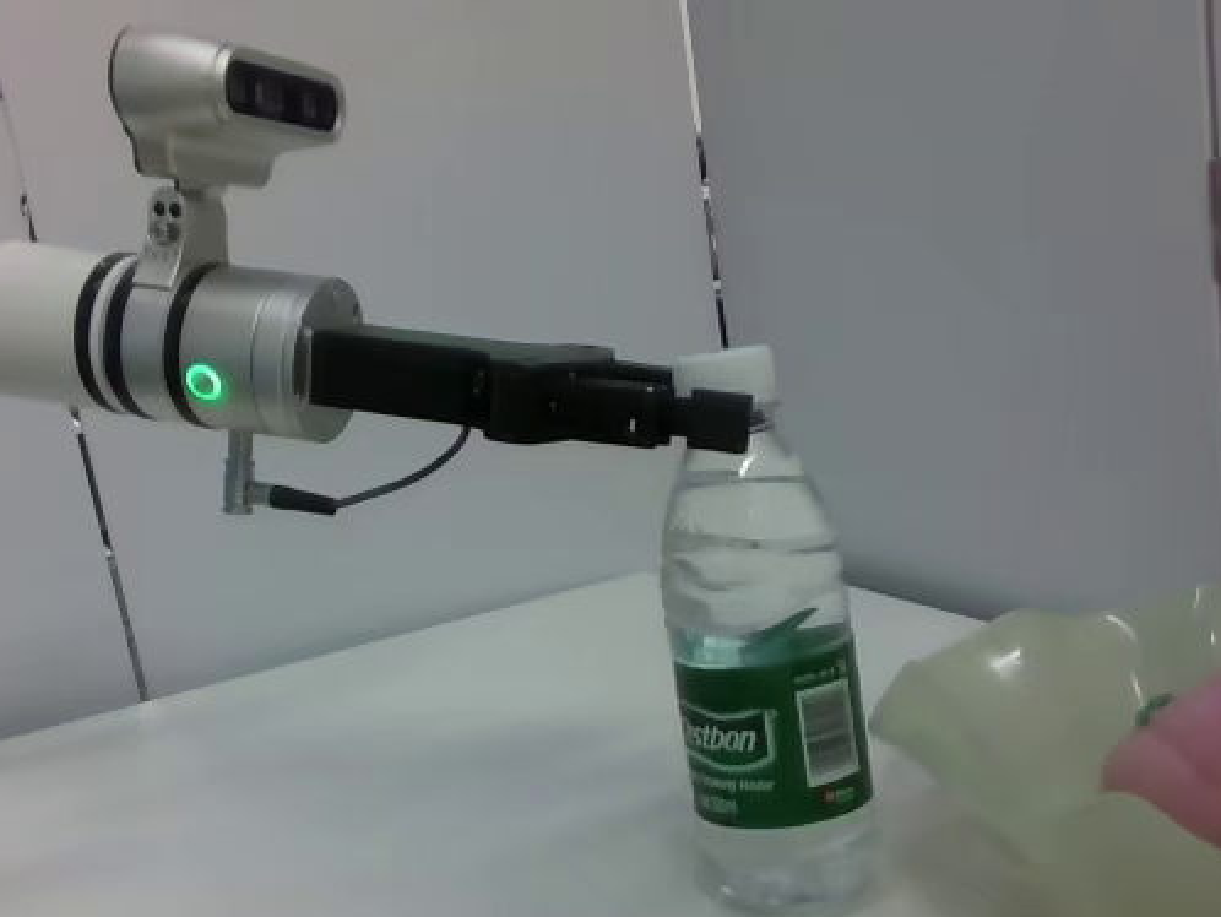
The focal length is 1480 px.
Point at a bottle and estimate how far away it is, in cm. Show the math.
Pixel: (751, 570)
Edges: (724, 353), (795, 912)
Size in pixels = sqrt((795 - 724)^2 + (912 - 353)^2) = 563 px
Physical size ≈ 17.7 cm
Depth = focal length * physical size / size in pixels = 1480 * 17.7 / 563 = 46.5 cm
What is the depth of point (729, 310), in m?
0.956
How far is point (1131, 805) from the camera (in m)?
0.406
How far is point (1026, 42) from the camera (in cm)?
66.1
